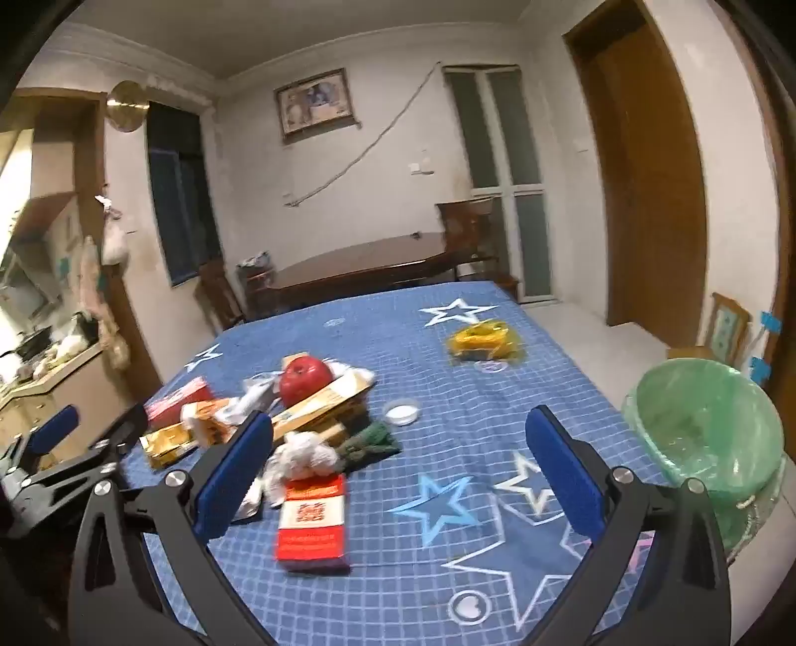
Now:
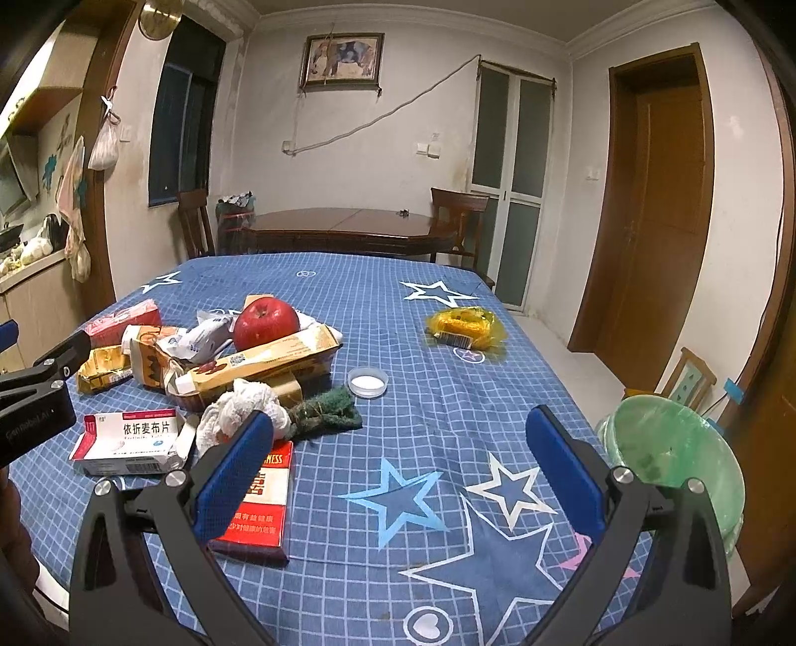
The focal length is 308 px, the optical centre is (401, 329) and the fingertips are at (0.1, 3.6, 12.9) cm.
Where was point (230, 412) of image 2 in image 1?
[287, 459]
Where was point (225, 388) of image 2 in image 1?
[280, 442]
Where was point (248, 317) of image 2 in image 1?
[288, 378]
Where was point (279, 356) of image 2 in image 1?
[321, 406]
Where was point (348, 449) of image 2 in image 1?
[391, 472]
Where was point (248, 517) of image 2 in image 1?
[313, 538]
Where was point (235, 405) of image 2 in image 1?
[290, 454]
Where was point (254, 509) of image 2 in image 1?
[318, 532]
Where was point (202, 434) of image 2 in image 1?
[268, 482]
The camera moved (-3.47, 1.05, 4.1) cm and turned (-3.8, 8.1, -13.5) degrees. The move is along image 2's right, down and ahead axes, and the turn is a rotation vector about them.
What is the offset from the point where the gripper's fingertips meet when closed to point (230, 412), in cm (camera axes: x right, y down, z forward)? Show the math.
In image 1: (287, 459)
Lens distortion: too large to triangulate
Depth ≈ 19.1 cm
Right of the camera ≈ -12.3 cm
Down from the camera ≈ 6.0 cm
From the fingertips = (right, down, depth) - fingertips = (-12.3, 6.0, 19.1) - (0.1, 3.6, 12.9) = (-12.4, 2.4, 6.2) cm
Between the fingers? no
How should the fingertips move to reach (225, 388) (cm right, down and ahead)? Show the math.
In image 1: (280, 442)
Lens distortion: too large to triangulate
Depth ≈ 23.3 cm
Right of the camera ≈ -15.3 cm
Down from the camera ≈ 5.2 cm
From the fingertips = (right, down, depth) - fingertips = (-15.3, 5.2, 23.3) - (0.1, 3.6, 12.9) = (-15.4, 1.6, 10.4) cm
Between the fingers? no
